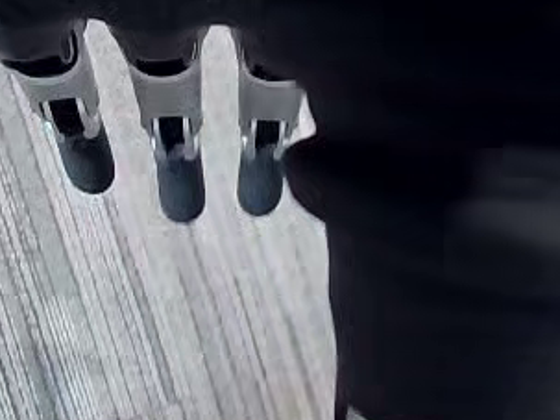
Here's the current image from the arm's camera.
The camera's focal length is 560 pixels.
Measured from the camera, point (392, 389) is 6.1 cm away.
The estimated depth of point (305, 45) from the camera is 6.3 cm.
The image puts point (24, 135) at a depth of 55.6 cm.
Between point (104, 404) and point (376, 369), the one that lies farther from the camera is point (104, 404).
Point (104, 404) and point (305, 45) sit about 52.9 cm from each other.
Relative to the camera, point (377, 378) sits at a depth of 6.2 cm.
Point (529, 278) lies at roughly 5.1 cm from the camera.
